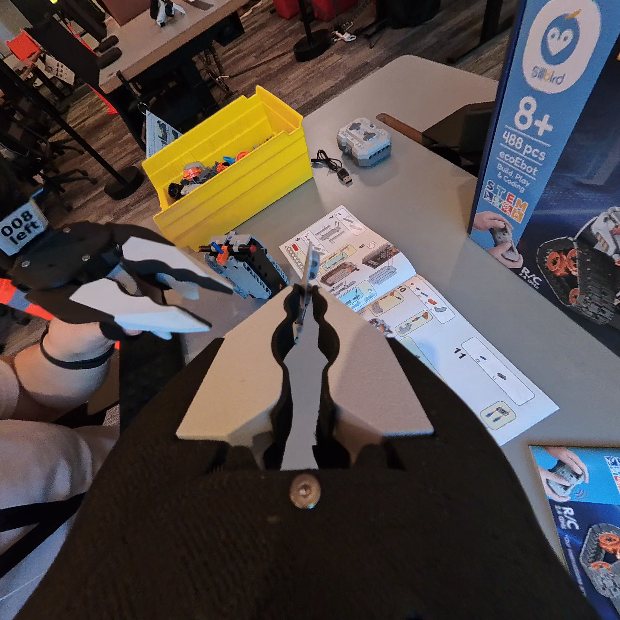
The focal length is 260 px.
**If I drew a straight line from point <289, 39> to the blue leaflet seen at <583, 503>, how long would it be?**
~423.6 cm

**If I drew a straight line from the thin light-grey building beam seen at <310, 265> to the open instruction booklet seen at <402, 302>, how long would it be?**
~20.8 cm

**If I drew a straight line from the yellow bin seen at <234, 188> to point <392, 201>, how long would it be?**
~25.5 cm

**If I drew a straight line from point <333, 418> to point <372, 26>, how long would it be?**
~350.1 cm

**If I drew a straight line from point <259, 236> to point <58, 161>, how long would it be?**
~493.5 cm

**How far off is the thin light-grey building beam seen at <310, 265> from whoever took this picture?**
~13.4 cm

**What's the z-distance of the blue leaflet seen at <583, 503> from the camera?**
~19.4 cm

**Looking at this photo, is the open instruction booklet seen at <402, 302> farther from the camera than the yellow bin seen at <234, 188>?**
no

